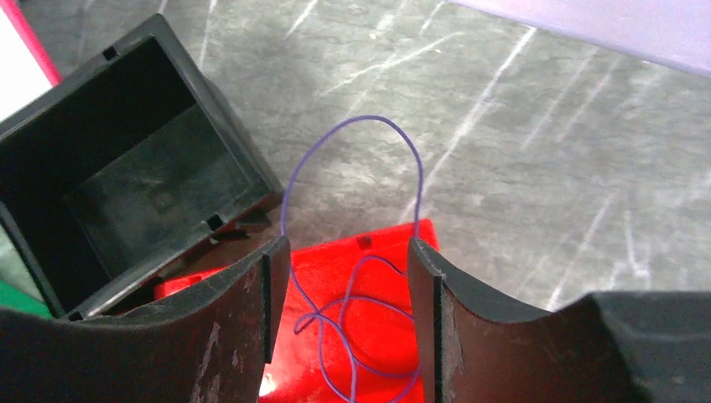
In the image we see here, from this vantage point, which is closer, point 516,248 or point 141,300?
point 141,300

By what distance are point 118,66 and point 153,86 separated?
2.9 centimetres

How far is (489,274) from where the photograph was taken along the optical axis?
25.3cm

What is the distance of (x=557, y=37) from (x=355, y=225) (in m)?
0.199

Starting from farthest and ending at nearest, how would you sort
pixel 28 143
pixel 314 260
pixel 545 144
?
pixel 545 144 → pixel 28 143 → pixel 314 260

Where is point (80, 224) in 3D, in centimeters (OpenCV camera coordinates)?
(-21.3, 1.9, 27.1)

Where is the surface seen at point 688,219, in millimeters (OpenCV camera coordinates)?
(224, 14, 247)

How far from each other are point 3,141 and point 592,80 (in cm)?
37.1

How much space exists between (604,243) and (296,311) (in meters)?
0.220

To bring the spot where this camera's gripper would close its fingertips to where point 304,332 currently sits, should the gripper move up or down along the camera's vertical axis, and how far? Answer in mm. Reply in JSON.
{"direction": "down", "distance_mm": 75}

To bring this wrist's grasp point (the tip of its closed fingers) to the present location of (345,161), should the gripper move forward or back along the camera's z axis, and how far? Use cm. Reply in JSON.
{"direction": "forward", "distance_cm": 11.5}

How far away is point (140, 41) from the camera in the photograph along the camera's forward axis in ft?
0.643

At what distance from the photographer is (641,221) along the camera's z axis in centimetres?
24.9

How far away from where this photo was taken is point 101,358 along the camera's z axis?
0.151ft

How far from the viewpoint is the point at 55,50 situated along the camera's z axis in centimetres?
28.5

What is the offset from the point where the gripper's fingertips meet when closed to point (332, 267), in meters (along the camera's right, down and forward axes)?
(-0.015, 0.029, 0.108)

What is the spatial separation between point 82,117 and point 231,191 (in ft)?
0.323

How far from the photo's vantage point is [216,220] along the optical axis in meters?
0.186

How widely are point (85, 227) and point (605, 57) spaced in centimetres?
40.3

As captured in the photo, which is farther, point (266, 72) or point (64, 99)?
point (266, 72)

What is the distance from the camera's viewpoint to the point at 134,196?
271 mm

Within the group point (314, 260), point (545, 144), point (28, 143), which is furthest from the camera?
point (545, 144)

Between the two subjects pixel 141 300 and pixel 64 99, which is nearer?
pixel 64 99

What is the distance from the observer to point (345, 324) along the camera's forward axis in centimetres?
25.5

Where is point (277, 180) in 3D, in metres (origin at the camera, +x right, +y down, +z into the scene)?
(-0.061, -0.014, 0.265)

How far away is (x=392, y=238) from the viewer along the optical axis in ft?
0.593

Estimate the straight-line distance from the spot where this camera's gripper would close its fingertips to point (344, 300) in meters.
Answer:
0.115
